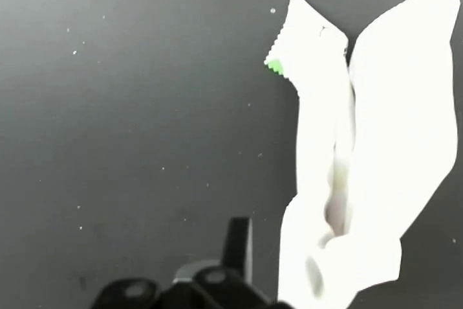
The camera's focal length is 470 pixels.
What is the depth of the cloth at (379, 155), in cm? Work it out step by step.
Physical span ≈ 7.7 cm
Opposite edges: (295, 155), (456, 155)
Span in the image = 456 - 295 = 161 px
Distance from the camera = focal length · physical span / span in the image = 470 · 7.7 / 161 = 22.5 cm
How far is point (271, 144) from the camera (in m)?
0.276
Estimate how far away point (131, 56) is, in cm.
27.8
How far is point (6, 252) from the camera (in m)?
0.329
